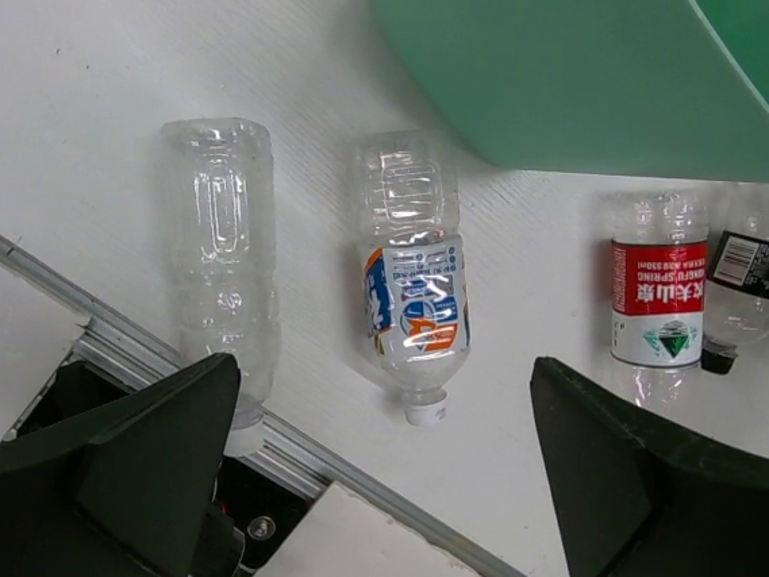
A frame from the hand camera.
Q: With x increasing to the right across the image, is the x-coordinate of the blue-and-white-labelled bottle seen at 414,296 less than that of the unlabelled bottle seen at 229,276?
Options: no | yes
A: no
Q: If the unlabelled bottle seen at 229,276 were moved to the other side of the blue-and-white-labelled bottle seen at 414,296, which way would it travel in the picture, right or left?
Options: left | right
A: right
